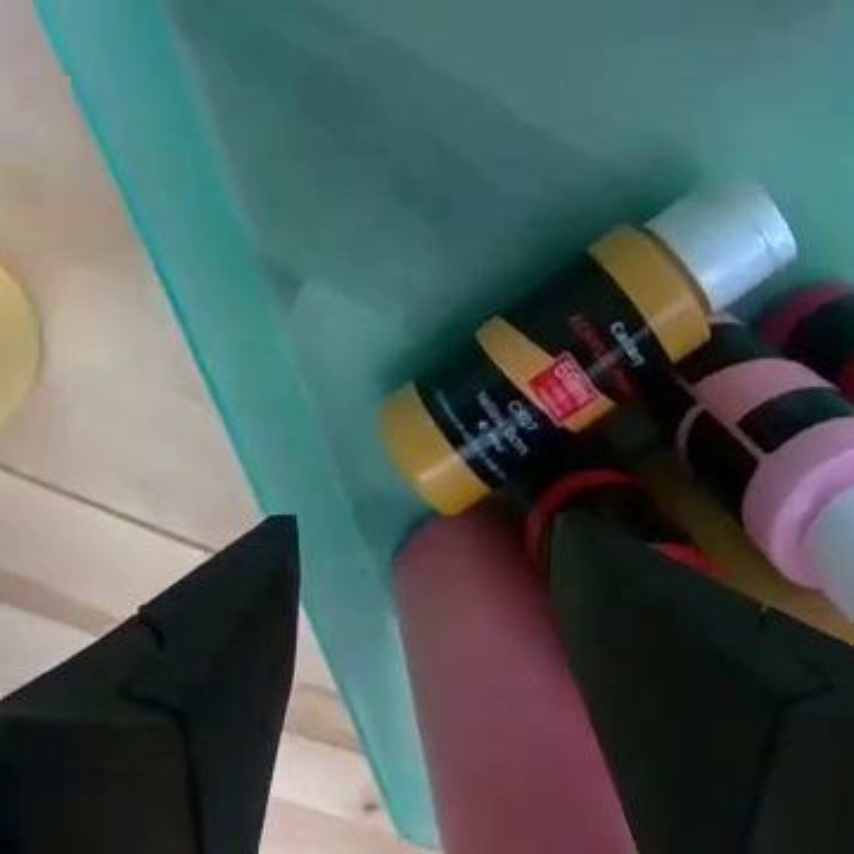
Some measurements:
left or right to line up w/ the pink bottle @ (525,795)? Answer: right
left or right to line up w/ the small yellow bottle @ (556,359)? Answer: right
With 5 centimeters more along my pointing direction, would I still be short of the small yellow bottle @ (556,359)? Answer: yes
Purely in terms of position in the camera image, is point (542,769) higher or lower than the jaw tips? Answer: lower
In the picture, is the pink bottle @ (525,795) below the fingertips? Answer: yes
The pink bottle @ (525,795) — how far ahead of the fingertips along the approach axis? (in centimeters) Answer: 1.3 centimeters
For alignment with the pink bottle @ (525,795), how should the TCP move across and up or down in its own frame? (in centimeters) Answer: 1.8 centimeters right, 5.8 centimeters down
